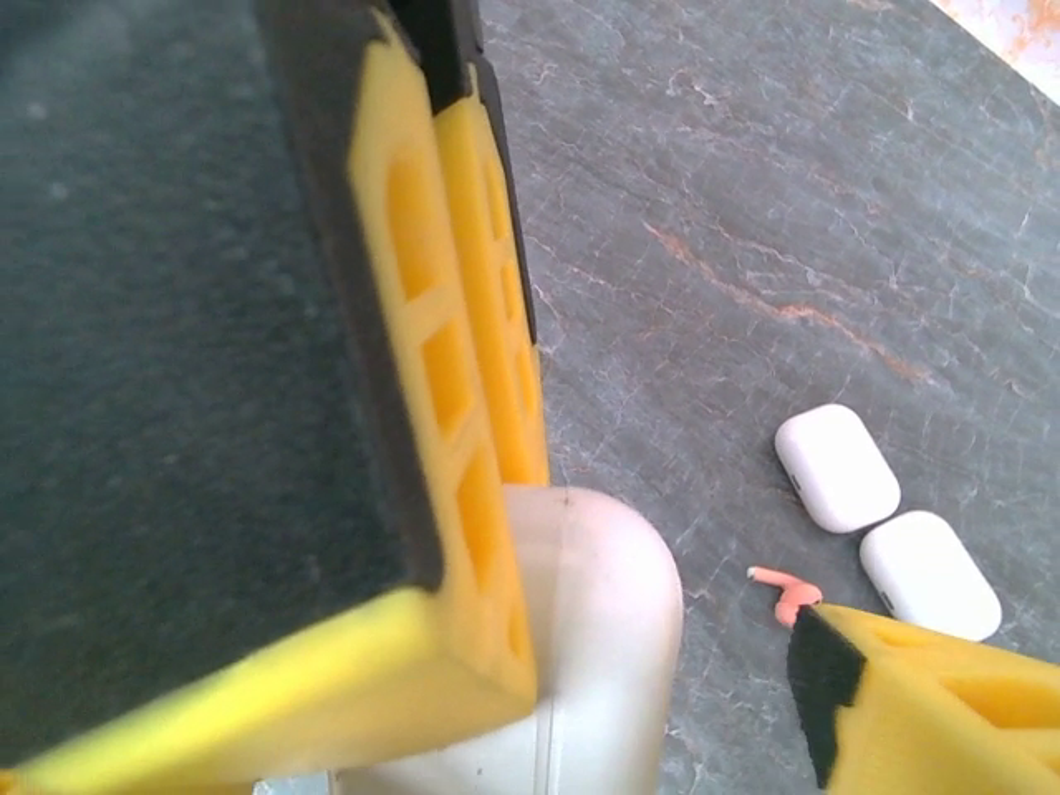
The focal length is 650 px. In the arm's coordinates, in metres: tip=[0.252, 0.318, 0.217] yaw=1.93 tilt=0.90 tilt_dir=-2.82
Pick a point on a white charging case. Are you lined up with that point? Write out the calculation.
White charging case: pixel (845, 481)
Going straight down, the gripper lands at: (539, 635)
Error right in the image ≈ 0.152 m
Error up in the image ≈ 0.084 m
Image right, in the arm's axes = (cos(yaw), sin(yaw)) = (cos(1.93), sin(1.93)) = (-0.352, 0.936)
Image up, in the arm's axes = (-sin(yaw), cos(yaw)) = (-0.936, -0.352)
Move = error right · image right + error up · image up = 0.152 · (-0.352, 0.936) + 0.084 · (-0.936, -0.352) = (-0.132, 0.113) m
Target = tip + move = (0.252, 0.318) + (-0.132, 0.113) = (0.120, 0.431) m
Length of the move = √((-0.132)² + 0.113²) = 0.174 m
Lined up (within 0.02 m)? 0.174 ≥ 0.02, so no
